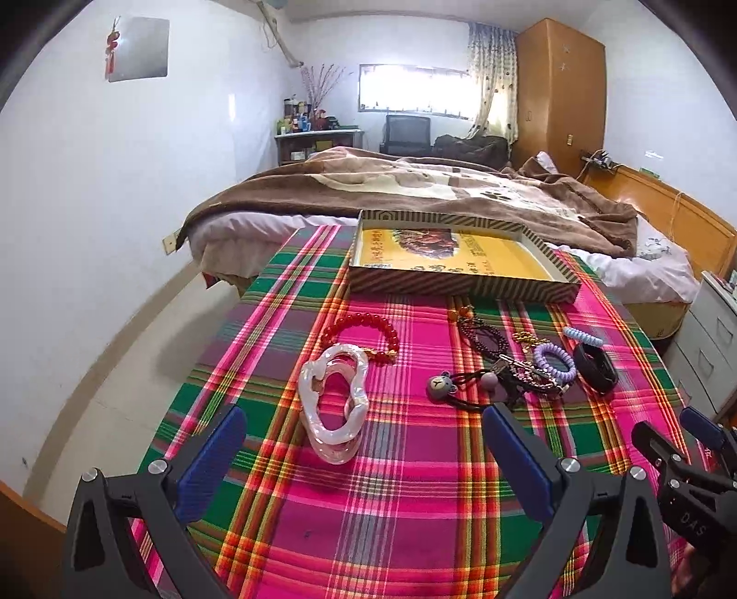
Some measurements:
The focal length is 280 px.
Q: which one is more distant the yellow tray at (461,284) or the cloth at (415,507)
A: The yellow tray
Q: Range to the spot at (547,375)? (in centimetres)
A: 22.0 centimetres
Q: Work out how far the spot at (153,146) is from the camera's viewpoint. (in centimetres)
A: 88.9 centimetres
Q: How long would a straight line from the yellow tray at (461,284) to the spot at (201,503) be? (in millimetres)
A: 327 millimetres
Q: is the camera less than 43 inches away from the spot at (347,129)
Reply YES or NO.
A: NO
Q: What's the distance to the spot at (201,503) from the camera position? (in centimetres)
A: 6.3 centimetres
